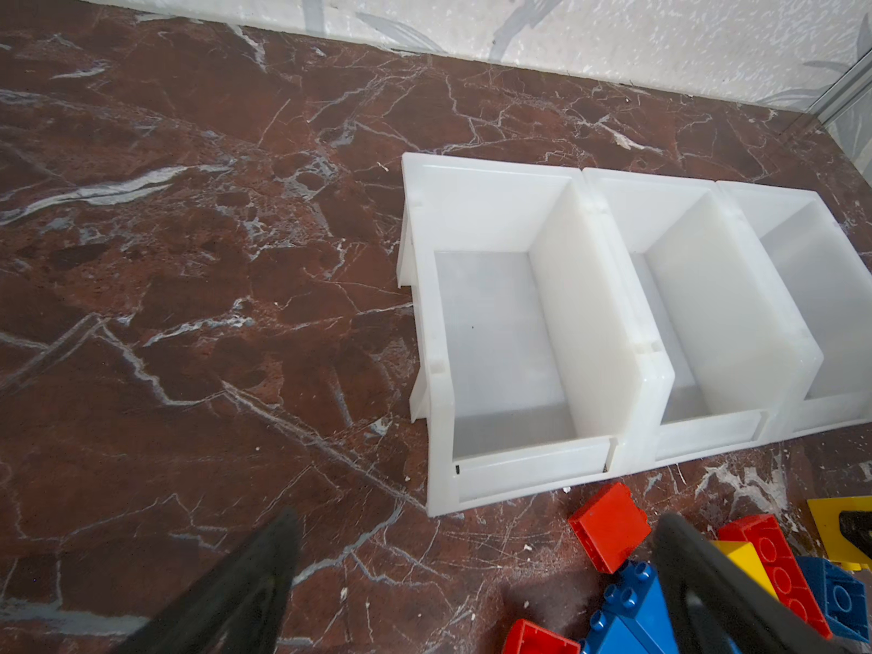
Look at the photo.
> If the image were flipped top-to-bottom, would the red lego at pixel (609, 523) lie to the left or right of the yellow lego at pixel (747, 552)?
left
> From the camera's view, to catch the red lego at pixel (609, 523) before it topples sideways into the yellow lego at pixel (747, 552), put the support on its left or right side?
right
